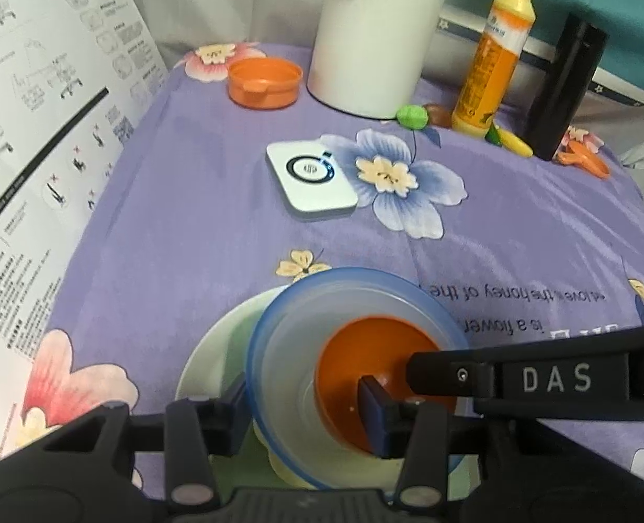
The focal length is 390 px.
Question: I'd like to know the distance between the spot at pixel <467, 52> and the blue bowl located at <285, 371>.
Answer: It's about 55 centimetres.

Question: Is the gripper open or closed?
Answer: Open

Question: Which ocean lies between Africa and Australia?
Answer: The Indian Ocean lies between Africa and Australia.

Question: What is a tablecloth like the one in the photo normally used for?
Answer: Covering and protecting a table

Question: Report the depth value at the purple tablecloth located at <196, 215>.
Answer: Looks like 30 centimetres.

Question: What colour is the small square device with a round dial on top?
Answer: White

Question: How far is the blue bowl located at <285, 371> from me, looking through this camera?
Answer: I'd say 15 centimetres.

